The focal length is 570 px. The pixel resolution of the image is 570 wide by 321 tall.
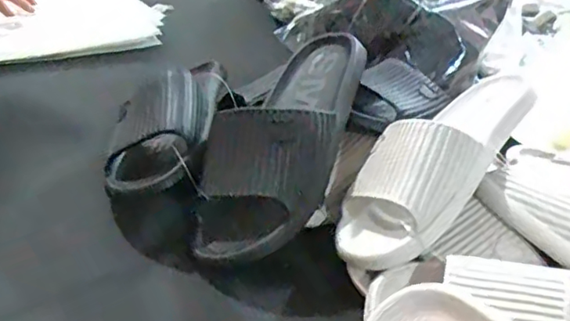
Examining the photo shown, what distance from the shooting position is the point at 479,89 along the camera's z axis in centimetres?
58.6

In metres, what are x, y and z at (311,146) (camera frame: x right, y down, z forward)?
(0.023, -0.012, 0.500)

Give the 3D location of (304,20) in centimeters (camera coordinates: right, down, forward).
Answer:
(2.8, -19.4, 79.6)

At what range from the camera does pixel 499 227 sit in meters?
0.49

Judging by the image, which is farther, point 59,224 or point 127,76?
point 127,76

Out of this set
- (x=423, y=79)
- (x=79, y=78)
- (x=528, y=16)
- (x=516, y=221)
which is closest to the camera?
(x=516, y=221)

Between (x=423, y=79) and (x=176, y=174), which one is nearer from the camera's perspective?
(x=176, y=174)

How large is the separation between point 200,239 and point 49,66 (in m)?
0.46

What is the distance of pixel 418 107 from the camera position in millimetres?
591

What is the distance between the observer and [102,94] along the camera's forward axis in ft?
2.72

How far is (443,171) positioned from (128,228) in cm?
27.6

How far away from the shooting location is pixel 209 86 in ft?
2.01

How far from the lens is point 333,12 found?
2.531 feet

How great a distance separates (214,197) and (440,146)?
199mm

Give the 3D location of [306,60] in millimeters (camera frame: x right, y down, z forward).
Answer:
(23, -108, 617)

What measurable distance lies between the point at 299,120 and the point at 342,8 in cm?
31.6

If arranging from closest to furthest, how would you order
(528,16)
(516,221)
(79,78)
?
(516,221)
(79,78)
(528,16)

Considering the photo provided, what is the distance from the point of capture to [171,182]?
1.693 feet

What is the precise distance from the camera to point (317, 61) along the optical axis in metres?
0.61

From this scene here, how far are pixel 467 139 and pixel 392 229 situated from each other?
10.0cm

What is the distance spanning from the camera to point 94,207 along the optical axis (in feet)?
1.74

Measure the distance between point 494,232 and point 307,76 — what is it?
241 mm
